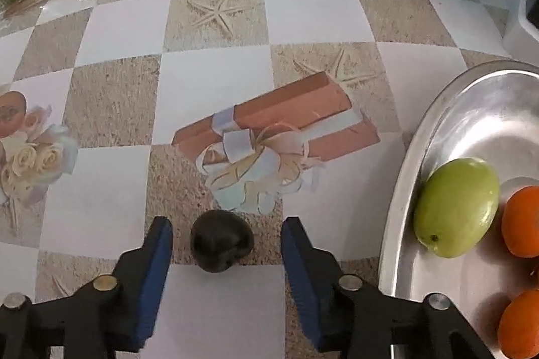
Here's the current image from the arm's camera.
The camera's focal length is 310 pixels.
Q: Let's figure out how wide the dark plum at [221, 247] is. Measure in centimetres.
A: Approximately 2.6 cm.
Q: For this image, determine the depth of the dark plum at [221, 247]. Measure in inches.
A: About 4.6 in.
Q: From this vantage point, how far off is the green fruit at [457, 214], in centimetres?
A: 9.4 cm, roughly.
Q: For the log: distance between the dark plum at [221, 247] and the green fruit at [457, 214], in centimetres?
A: 9.7 cm
